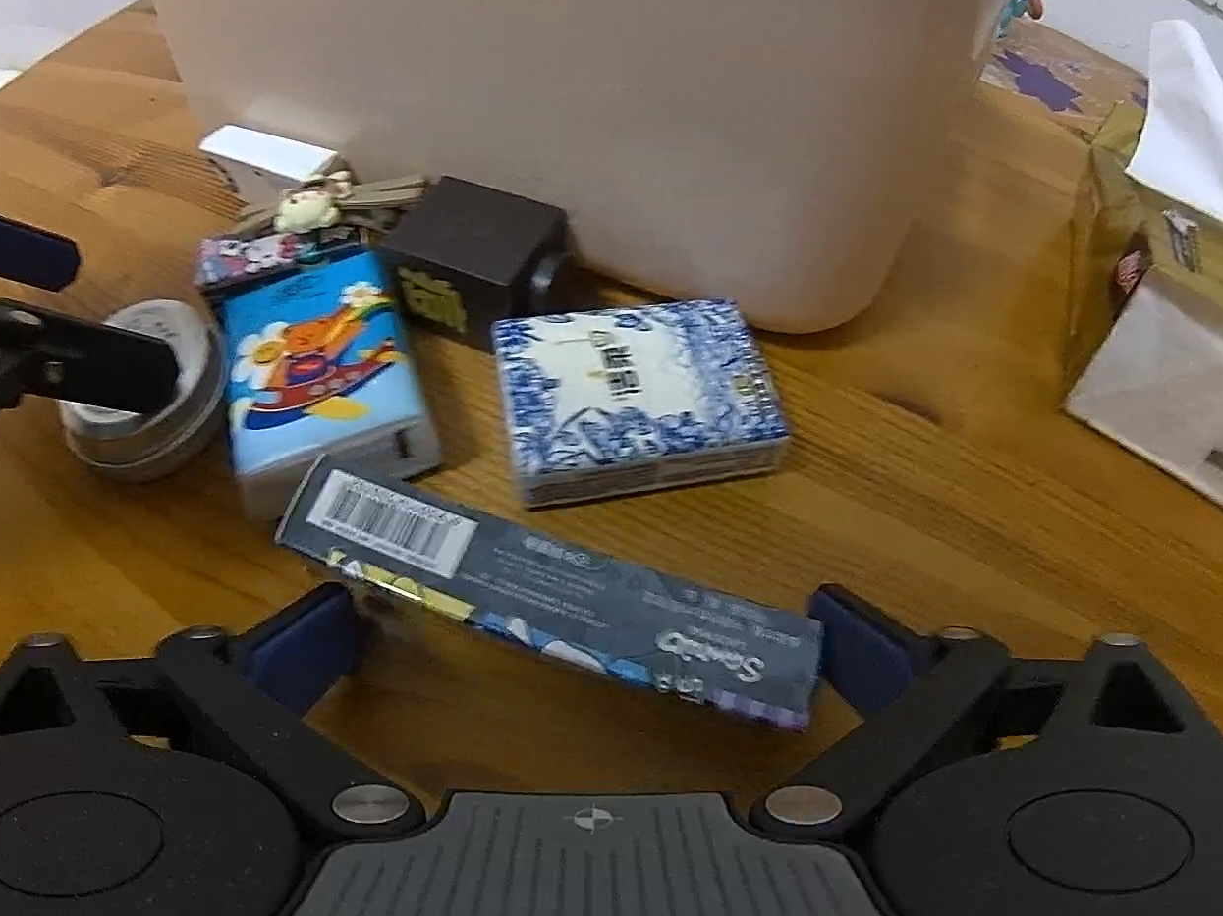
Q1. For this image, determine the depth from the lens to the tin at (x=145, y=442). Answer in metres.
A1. 0.164 metres

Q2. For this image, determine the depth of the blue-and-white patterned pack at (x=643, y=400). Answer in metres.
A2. 0.167 metres

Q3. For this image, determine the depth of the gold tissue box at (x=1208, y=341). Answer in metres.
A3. 0.150 metres

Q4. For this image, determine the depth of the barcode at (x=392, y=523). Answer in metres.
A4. 0.147 metres

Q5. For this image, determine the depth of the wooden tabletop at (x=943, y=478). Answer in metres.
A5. 0.183 metres

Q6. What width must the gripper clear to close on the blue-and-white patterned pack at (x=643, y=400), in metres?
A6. 0.064 metres

